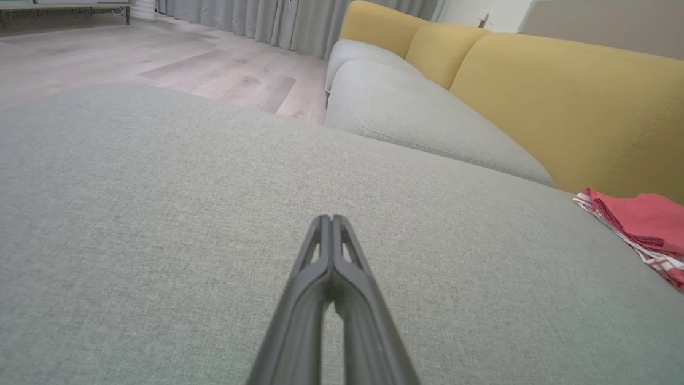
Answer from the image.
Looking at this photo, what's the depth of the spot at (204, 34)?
Somewhere near 285.3 centimetres.
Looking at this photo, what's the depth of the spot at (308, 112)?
Somewhere near 172.0 centimetres.
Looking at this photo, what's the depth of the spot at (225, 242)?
Somewhere near 20.6 centimetres.
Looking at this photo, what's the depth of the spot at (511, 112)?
Somewhere near 107.9 centimetres.
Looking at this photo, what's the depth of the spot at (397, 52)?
Somewhere near 263.9 centimetres.
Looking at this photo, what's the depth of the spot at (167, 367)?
Somewhere near 14.1 centimetres.
